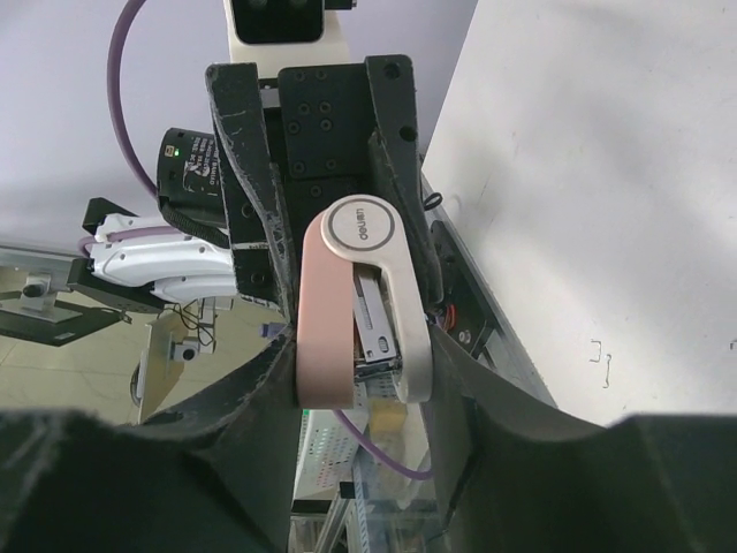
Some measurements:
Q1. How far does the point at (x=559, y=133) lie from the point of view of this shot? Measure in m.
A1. 0.35 metres

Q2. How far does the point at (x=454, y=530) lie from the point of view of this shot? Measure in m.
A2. 0.10 metres

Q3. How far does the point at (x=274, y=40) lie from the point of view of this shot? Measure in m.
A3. 0.21 metres

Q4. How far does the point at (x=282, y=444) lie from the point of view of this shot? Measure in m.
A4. 0.11 metres

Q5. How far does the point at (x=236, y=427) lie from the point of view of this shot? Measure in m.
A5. 0.07 metres

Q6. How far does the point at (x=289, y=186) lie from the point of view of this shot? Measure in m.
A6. 0.20 metres

